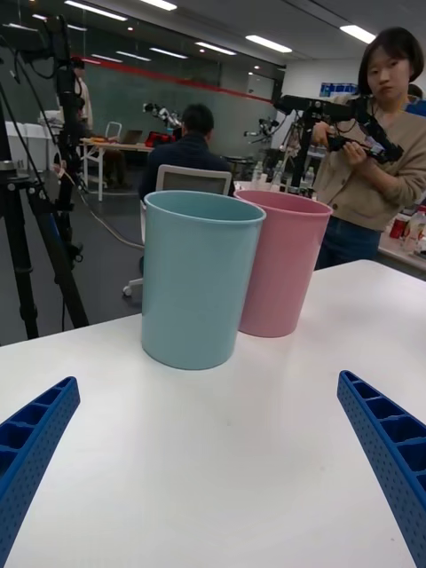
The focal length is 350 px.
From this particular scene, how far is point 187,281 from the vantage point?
41.7cm

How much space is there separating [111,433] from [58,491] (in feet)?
0.243

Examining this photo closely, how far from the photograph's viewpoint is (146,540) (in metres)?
0.278

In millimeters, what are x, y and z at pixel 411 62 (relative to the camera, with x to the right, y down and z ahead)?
(685, -767, 1186)

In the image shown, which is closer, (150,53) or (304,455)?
(304,455)

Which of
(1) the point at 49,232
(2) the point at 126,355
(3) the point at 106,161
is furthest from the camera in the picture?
(3) the point at 106,161

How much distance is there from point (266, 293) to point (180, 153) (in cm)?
118.1

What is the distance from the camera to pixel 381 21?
4387 millimetres

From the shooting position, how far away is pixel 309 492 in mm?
342

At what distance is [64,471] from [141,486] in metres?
0.073

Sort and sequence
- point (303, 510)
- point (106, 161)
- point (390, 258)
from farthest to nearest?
point (106, 161) → point (390, 258) → point (303, 510)

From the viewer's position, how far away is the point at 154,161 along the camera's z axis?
1532mm

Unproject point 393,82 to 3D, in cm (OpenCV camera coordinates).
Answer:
(63.3, -70.7, 120.2)

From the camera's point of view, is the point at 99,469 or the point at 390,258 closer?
the point at 99,469

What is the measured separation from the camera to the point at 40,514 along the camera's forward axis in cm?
28.3

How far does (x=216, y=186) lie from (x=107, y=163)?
356.9cm

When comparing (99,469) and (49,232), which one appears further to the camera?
(49,232)

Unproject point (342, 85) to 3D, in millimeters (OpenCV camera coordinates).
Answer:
(2026, -3112, 5370)

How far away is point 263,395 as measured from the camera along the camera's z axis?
0.459 meters

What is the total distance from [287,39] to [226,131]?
5.078 ft

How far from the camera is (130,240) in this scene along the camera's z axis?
3.266 metres

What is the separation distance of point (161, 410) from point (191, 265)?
0.566ft

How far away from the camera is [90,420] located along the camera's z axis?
14.89 inches
